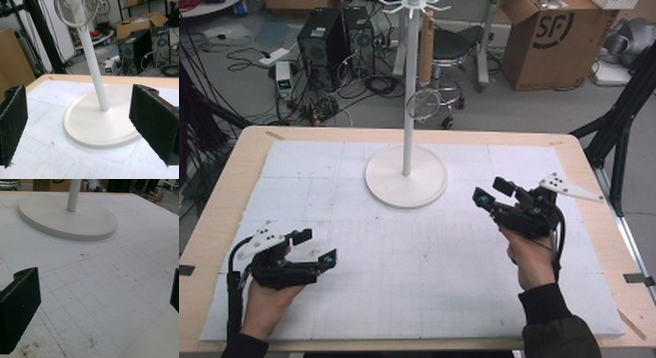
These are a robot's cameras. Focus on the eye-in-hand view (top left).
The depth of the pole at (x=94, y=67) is 32.9 centimeters.
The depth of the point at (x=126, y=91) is 41.7 centimeters.
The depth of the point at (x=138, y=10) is 293.5 centimeters.
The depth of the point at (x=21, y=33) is 206.4 centimeters.
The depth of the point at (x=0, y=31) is 180.3 centimeters.
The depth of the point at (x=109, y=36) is 295.3 centimeters.
